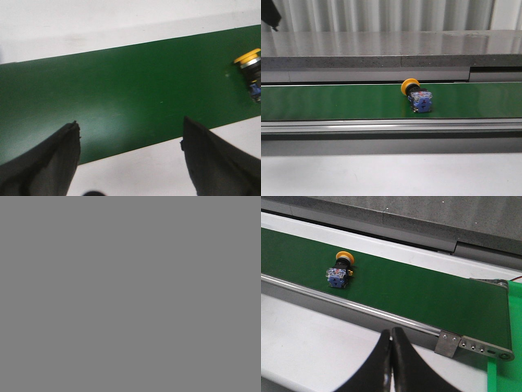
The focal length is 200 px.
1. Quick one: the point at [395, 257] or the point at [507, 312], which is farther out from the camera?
The point at [395, 257].
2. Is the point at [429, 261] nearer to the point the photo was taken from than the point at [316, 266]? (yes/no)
No.
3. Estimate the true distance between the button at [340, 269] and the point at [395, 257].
23.6 cm.
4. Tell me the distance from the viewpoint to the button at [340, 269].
38.3 cm.
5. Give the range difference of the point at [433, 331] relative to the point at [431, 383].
27.9 cm.
